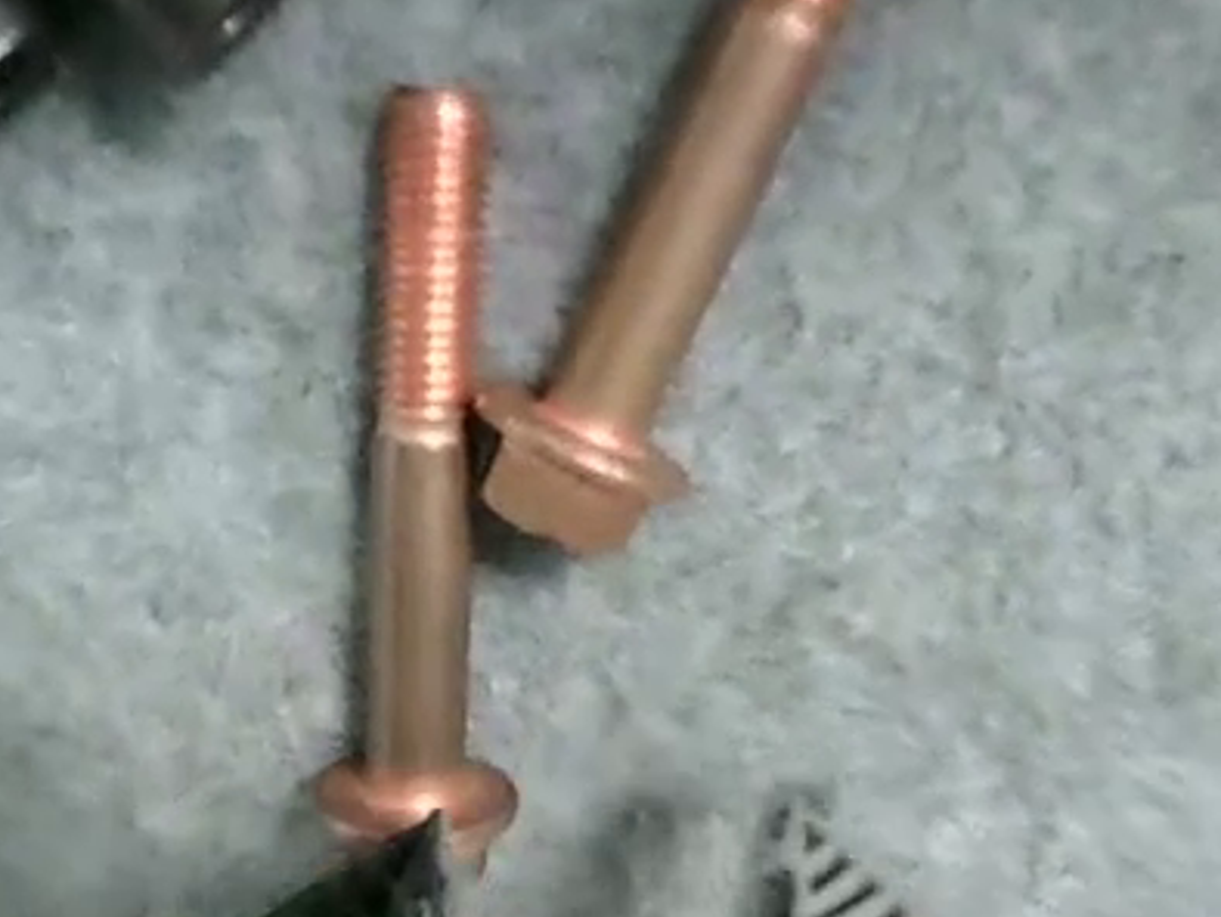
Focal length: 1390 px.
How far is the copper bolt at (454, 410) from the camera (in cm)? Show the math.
Real size: about 6.4 cm
Edge pixels: (414, 825), (483, 116)
Size in pixels = sqrt((483 - 414)^2 + (825 - 116)^2) = 712 px
Distance = focal length * real size / size in pixels = 1390 * 6.4 / 712 = 12.5 cm
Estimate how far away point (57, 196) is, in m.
0.126
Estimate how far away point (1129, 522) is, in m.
0.135
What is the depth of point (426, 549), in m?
0.128
